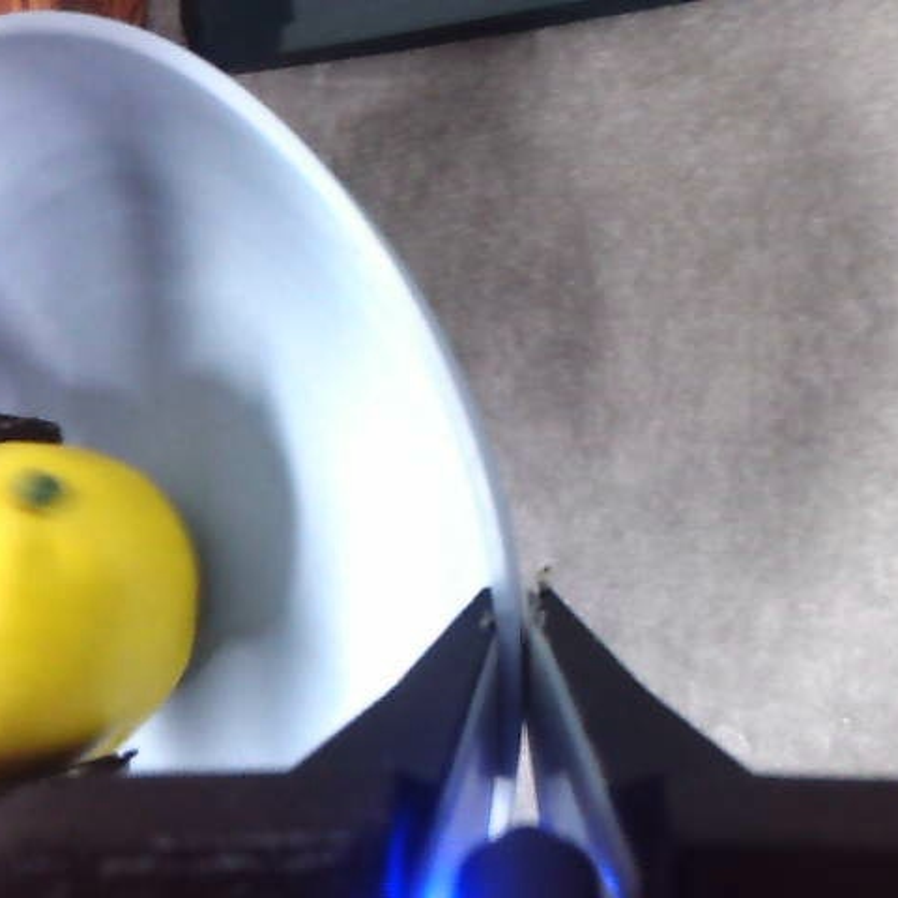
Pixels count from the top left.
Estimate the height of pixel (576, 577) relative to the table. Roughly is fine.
0 in.
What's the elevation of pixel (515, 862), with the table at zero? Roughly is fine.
6 in.
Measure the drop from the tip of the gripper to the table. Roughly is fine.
4 in.
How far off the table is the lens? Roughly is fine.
9 in.
